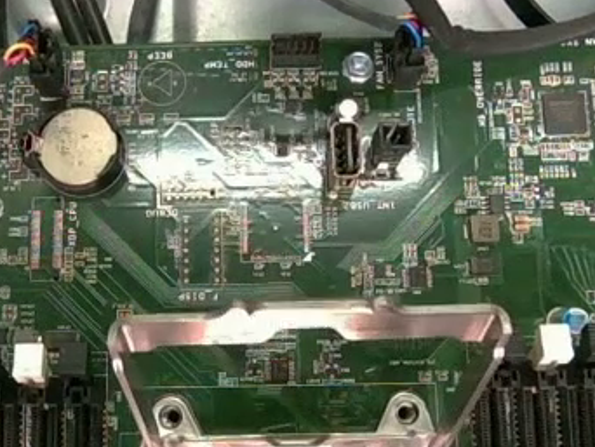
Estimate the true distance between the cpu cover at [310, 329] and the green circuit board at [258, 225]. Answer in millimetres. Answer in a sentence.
The estimated distance from the green circuit board at [258, 225] to the cpu cover at [310, 329] is 29 mm.
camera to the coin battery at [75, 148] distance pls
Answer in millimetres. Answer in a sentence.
From where the picture was taken, the coin battery at [75, 148] is about 168 mm away.
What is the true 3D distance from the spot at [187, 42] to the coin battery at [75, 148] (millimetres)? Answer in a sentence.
The coin battery at [75, 148] lies at a distance from the spot at [187, 42] of about 41 mm.
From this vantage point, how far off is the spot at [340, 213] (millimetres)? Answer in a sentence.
The camera is separated from the spot at [340, 213] by 174 mm.
